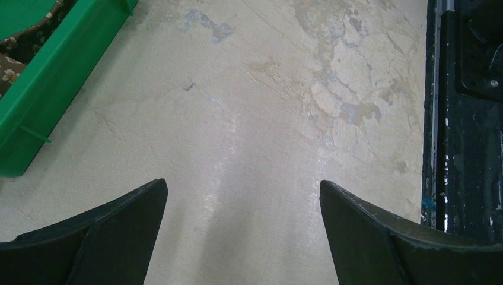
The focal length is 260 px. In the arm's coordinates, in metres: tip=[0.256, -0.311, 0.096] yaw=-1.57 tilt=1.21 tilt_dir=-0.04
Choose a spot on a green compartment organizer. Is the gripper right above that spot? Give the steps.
Green compartment organizer: at (35, 101)
Where the gripper would land: (236, 206)
Error right in the picture ≈ -0.152 m
Error up in the picture ≈ 0.065 m
Picture right, in the arm's axes = (cos(yaw), sin(yaw)) = (cos(-1.57), sin(-1.57)) = (0.001, -1.000)
Picture up, in the arm's axes = (-sin(yaw), cos(yaw)) = (1.000, 0.001)
Move = error right * picture right + error up * picture up = -0.152 * (0.001, -1.000) + 0.065 * (1.000, 0.001) = (0.065, 0.152) m
Goal = tip + move = (0.256, -0.311) + (0.065, 0.152) = (0.321, -0.159) m
Distance to move = sqrt(0.065^2 + 0.152^2) = 0.165 m
Lined up (within 0.02 m)? 0.165 >= 0.02, so no
